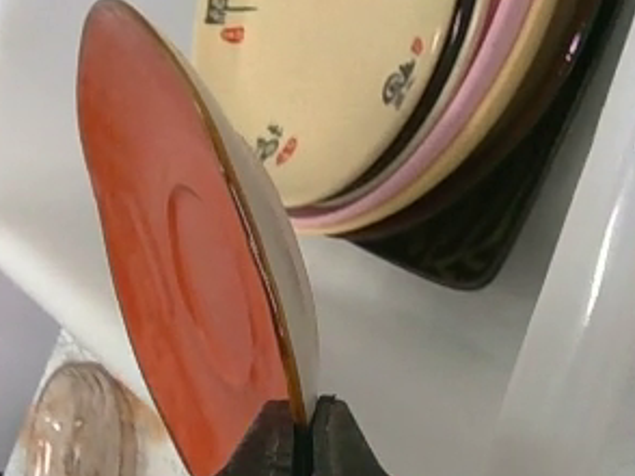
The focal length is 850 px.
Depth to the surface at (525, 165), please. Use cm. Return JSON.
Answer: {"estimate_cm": 28.0}
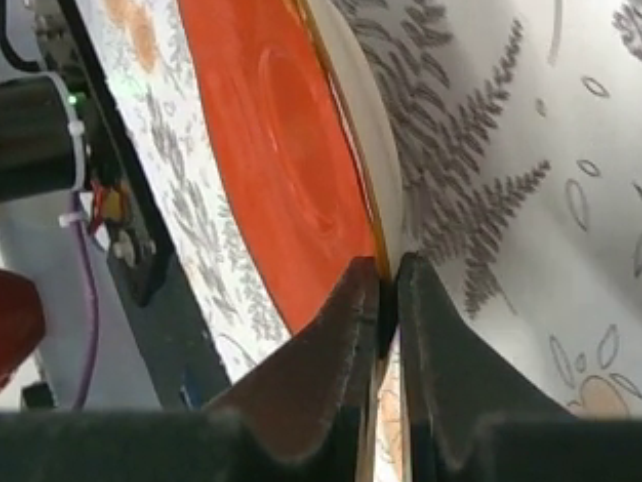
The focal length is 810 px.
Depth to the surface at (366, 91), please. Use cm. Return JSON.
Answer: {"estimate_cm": 13.4}
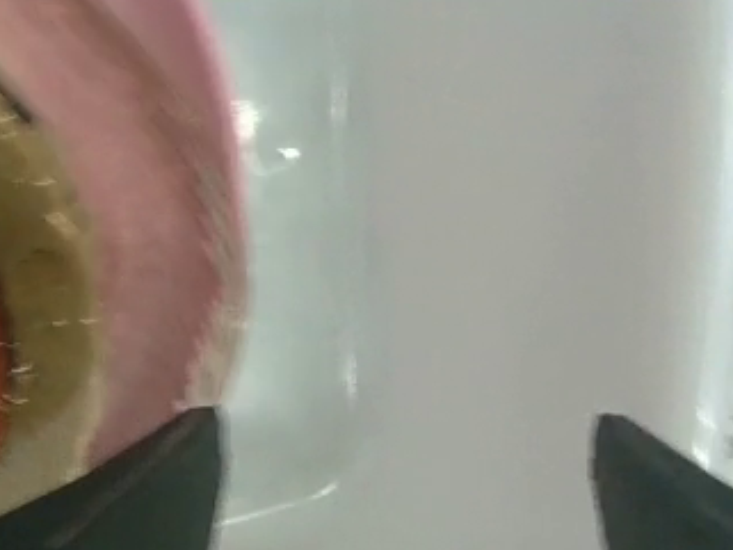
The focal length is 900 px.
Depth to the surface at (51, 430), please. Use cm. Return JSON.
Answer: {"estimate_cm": 18.3}
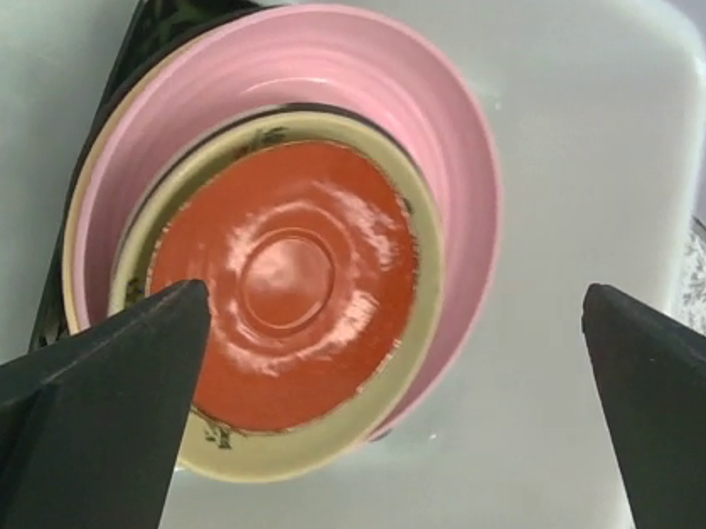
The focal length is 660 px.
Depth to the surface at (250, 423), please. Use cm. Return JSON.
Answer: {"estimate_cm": 26.6}
